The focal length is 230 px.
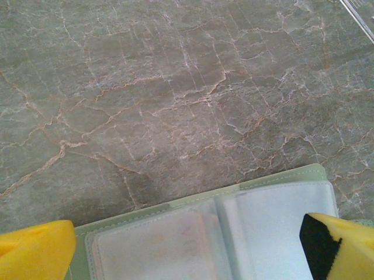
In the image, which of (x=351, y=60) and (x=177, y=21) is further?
(x=351, y=60)

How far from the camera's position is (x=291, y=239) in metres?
0.13

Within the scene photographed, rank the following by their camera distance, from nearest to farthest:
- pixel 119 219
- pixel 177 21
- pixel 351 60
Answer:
pixel 119 219
pixel 177 21
pixel 351 60

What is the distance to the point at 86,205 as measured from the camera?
0.12m

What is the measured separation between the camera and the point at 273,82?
155mm

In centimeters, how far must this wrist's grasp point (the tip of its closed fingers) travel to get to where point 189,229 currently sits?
3.2

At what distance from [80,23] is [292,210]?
0.17 metres

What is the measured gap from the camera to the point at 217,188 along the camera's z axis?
0.454 feet

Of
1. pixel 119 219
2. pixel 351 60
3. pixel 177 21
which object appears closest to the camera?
pixel 119 219

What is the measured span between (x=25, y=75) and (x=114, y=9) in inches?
2.57

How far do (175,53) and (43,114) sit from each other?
0.08m

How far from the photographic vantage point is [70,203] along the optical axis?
0.12 meters

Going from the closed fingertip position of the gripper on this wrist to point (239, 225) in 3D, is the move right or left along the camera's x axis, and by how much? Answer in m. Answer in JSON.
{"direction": "right", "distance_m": 0.031}

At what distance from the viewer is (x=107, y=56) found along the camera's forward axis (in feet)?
0.45

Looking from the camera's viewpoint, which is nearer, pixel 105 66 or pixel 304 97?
pixel 105 66

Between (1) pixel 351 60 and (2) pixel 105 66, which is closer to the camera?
(2) pixel 105 66

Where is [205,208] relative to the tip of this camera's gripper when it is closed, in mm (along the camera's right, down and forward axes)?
(11, 3, 36)

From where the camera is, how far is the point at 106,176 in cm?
12.8

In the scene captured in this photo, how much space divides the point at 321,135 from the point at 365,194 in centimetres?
5.1

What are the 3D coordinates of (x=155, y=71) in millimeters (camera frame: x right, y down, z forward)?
(-18, -42, 141)

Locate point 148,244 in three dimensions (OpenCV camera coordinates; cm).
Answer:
(-1.9, 5.6, 12.3)

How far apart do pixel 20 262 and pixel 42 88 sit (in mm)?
95

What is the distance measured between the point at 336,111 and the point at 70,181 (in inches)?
7.03

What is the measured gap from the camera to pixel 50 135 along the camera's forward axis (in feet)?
0.41

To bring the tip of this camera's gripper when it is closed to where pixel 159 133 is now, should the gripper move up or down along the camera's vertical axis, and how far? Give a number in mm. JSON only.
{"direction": "up", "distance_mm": 39}

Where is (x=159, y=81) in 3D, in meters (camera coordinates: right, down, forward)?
(-0.015, -0.036, 0.140)

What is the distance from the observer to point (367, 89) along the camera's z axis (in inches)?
6.65
